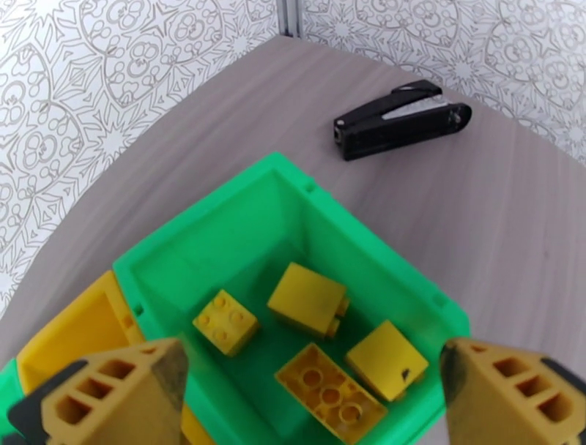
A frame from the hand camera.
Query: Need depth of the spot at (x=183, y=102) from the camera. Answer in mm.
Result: 348 millimeters
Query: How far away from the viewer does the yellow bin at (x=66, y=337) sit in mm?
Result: 128 millimeters
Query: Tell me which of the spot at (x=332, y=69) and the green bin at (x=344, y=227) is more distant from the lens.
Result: the spot at (x=332, y=69)
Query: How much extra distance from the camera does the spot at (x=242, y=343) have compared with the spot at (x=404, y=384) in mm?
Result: 39 millimeters
